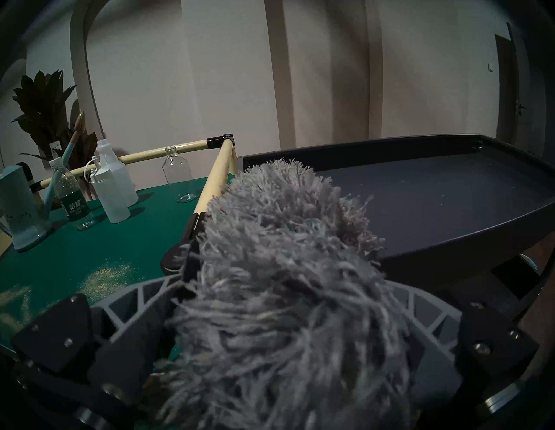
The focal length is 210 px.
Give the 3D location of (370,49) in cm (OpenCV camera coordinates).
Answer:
(73.0, -125.9, 140.0)

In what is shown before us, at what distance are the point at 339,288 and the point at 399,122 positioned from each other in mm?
1905

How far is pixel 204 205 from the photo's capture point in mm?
207

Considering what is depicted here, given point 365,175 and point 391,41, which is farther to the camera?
point 391,41

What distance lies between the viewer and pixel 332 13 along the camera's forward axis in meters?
1.277

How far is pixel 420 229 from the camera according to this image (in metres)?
0.269

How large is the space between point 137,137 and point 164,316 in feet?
5.910

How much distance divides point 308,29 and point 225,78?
0.736 metres

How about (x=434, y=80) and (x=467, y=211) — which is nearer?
(x=467, y=211)

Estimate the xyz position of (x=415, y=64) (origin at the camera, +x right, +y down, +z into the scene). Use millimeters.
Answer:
(1067, -1135, 1340)

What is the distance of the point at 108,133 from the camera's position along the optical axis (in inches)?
55.07

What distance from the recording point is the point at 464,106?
1551 millimetres

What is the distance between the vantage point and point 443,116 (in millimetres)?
1562

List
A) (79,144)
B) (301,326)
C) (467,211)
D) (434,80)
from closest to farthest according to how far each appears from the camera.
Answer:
(301,326)
(467,211)
(79,144)
(434,80)

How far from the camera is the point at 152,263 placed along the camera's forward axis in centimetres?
32.3

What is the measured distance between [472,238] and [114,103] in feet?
6.358

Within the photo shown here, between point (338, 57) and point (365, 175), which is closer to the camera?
point (365, 175)

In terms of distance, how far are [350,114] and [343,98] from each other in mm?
141

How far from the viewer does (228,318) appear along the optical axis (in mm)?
65

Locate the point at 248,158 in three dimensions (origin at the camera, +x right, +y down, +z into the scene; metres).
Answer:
(-0.053, -0.115, 0.423)

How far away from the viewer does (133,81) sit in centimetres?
127.6

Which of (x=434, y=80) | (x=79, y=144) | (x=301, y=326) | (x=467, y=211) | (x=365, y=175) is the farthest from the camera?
(x=434, y=80)

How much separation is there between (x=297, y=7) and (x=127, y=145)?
159.1 cm
